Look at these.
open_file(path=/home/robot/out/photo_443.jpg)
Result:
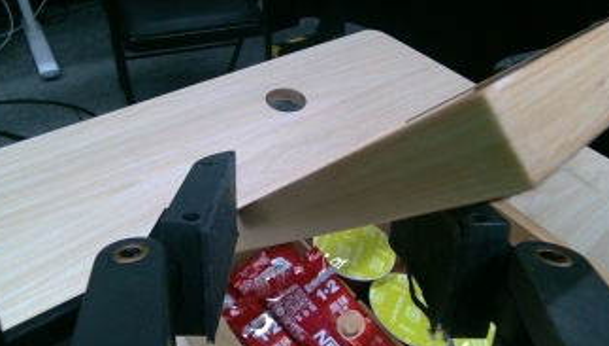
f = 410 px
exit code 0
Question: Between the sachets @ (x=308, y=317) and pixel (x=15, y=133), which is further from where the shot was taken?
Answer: Pixel (x=15, y=133).

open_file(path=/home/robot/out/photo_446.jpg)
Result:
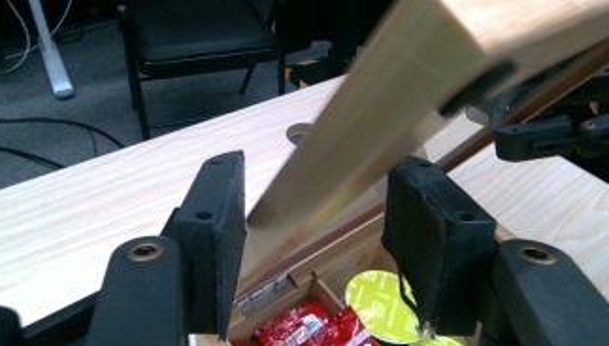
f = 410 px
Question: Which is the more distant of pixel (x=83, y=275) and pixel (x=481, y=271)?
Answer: Pixel (x=83, y=275).

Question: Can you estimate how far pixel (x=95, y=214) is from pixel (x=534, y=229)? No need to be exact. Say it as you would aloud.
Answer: Forty-three centimetres.

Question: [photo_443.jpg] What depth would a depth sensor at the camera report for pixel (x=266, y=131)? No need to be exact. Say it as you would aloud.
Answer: Forty-five centimetres.

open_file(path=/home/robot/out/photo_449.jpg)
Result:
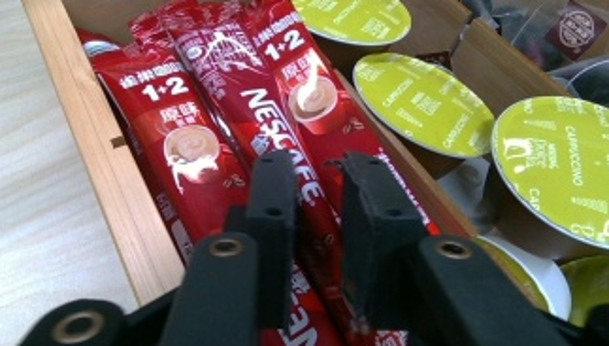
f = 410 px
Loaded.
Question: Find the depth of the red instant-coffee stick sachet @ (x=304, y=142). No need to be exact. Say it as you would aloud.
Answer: Twelve centimetres.

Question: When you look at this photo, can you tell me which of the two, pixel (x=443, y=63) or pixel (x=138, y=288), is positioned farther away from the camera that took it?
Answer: Pixel (x=443, y=63).

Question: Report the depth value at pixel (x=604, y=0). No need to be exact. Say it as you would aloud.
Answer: Eighteen centimetres.

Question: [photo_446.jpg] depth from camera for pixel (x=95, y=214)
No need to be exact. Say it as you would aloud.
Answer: Thirty-seven centimetres.

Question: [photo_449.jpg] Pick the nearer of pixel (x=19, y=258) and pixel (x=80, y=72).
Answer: Pixel (x=80, y=72).

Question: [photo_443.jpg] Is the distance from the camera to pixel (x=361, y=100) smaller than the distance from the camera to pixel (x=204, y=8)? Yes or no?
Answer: Yes.

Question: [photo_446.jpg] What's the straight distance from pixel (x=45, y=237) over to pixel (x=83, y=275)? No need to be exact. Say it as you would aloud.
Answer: Six centimetres.

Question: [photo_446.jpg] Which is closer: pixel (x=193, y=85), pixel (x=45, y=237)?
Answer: Pixel (x=45, y=237).

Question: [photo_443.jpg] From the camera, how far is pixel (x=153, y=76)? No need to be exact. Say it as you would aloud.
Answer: One hundred sixty-three centimetres.

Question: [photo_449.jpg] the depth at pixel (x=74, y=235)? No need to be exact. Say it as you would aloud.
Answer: Seventeen centimetres.

